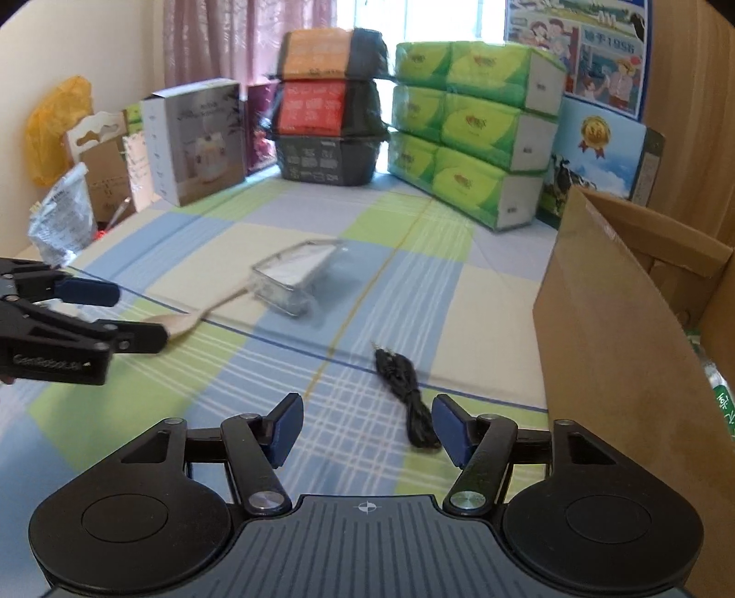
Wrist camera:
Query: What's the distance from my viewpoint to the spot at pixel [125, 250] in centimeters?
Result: 36.5
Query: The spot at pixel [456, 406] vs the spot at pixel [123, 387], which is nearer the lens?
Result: spot at pixel [456, 406]
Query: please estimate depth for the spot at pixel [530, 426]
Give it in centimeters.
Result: 20.7
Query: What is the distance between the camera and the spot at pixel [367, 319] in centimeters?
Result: 28.5
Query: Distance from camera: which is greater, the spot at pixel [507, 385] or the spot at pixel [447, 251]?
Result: spot at pixel [447, 251]
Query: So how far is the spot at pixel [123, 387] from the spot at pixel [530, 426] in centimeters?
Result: 29.7
